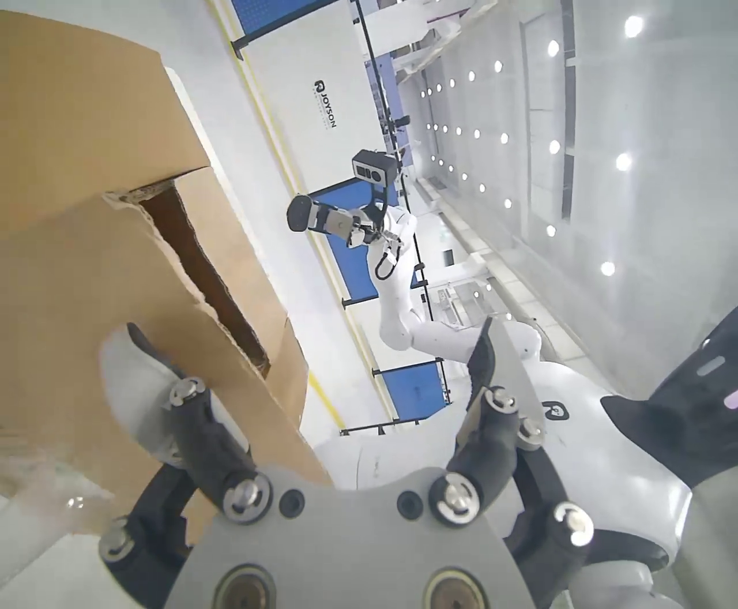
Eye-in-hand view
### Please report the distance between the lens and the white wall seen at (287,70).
7.5 feet

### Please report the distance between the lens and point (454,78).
19.1 feet

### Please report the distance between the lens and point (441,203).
22.0 feet

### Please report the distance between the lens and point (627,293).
12.6 feet

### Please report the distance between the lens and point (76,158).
0.5 feet

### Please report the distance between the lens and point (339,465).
1.7 feet

